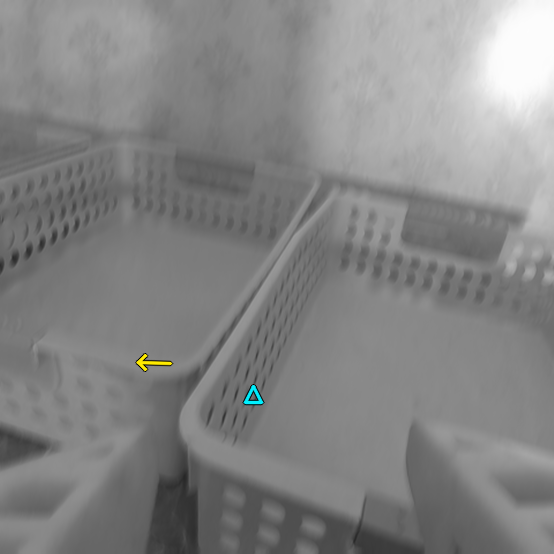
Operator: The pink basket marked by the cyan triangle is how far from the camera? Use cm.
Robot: approximately 23.5 cm
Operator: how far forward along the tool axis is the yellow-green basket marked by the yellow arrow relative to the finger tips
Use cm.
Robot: approximately 7.1 cm
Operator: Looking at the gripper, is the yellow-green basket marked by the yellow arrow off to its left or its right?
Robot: left
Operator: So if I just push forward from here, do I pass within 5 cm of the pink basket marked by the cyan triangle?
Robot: nope
